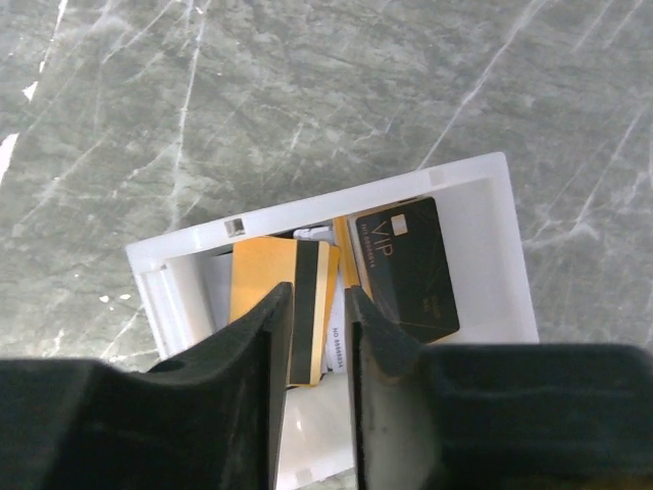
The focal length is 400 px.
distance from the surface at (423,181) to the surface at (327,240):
77 millimeters
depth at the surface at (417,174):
175 millimeters
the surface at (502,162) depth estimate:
182 millimeters
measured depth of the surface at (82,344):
225 millimeters
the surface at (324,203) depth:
169 millimeters
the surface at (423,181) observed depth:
175 millimeters
